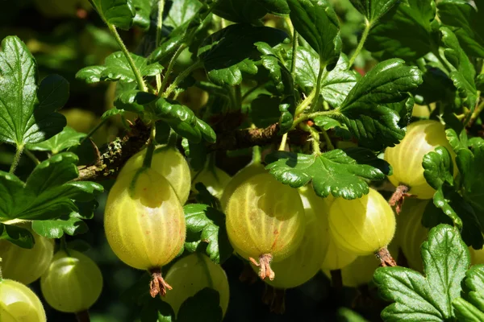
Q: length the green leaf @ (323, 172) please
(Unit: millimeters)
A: 27 mm
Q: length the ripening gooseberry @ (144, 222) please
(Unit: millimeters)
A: 27 mm
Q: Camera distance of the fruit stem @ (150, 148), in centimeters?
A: 23.1 cm
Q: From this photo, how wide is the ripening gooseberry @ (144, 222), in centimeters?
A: 1.8 cm
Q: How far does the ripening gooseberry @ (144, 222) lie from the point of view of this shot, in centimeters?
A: 21.8 cm
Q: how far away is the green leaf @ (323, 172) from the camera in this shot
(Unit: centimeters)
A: 22.3 cm
